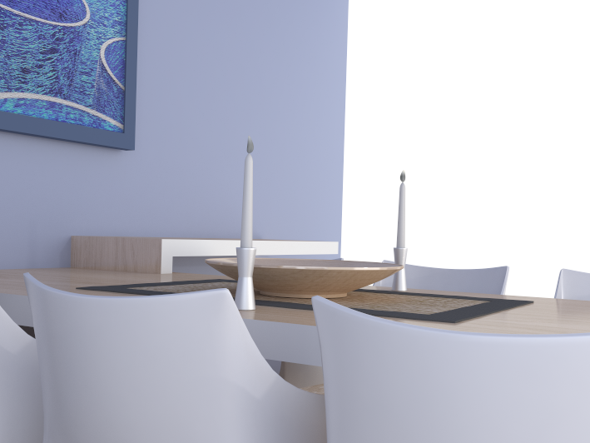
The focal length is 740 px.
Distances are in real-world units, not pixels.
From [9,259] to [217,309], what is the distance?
1.80m

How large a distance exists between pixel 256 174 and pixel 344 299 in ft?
7.21

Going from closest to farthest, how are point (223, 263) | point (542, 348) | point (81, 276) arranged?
point (542, 348) → point (223, 263) → point (81, 276)

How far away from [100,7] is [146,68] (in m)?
0.37

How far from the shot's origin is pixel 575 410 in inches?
29.8

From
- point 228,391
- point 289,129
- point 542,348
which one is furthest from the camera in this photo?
point 289,129

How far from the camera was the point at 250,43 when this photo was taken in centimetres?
381

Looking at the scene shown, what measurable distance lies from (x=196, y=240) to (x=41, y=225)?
1.87ft

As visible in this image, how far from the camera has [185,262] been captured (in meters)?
3.40

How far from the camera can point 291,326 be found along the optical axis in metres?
1.26

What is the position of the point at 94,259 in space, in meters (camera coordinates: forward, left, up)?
(2.77, 0.75, -0.14)

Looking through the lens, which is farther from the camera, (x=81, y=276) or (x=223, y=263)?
(x=81, y=276)

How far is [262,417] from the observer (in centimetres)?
111

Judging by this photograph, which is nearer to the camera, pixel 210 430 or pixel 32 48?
pixel 210 430

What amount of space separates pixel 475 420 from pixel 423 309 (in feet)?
2.52

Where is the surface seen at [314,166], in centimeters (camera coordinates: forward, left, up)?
(438, -11, 33)

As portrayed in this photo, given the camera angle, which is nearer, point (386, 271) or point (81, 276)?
point (386, 271)

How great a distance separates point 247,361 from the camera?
1.08 meters

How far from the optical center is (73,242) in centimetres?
283

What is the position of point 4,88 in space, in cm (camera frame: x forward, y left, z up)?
(250, 98, 44)

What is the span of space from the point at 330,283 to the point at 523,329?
50cm

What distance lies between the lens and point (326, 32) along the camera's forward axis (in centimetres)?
448

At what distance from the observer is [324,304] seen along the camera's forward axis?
937mm
